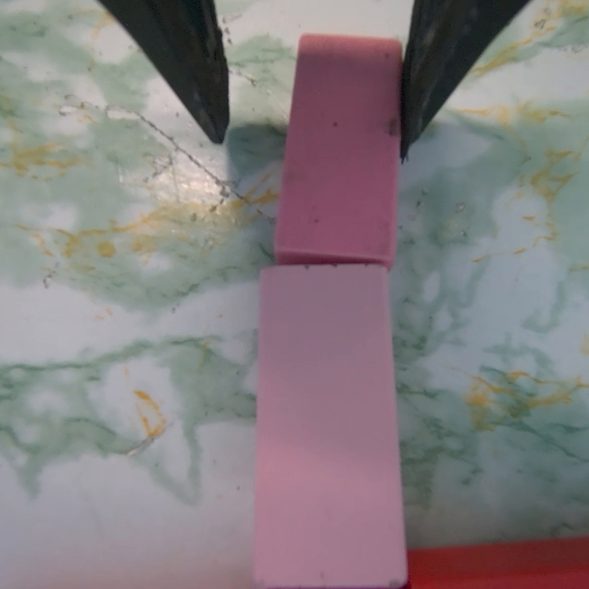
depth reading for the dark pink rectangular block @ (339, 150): 0.079 m.
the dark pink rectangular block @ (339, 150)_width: 0.027 m.
